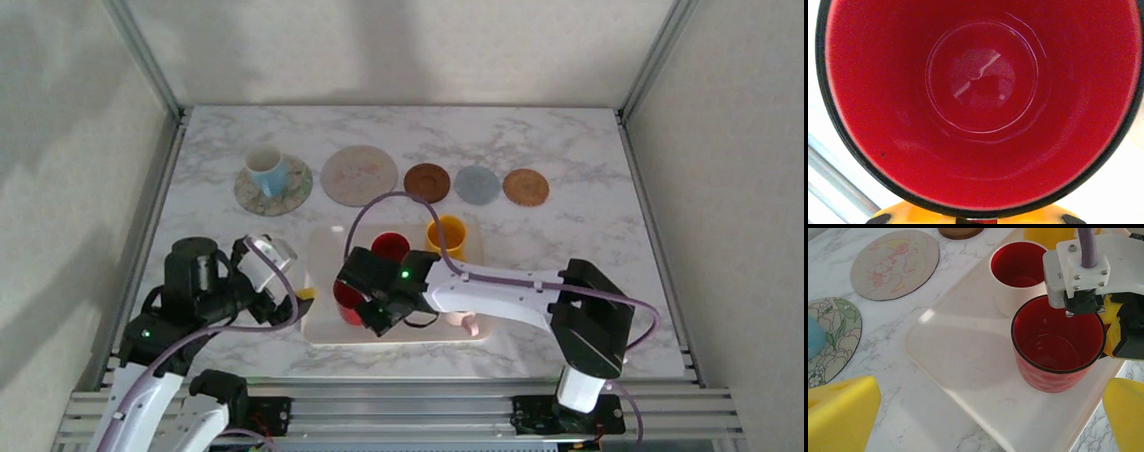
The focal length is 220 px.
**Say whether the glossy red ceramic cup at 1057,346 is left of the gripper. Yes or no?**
No

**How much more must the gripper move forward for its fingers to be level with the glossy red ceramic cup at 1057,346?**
16.6 centimetres

